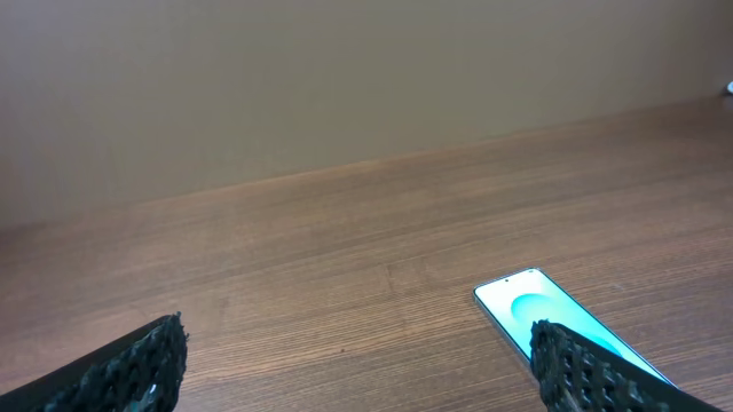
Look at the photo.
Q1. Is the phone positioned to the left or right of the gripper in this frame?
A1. Right

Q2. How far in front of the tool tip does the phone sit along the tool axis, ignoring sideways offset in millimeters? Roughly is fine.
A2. About 181 mm

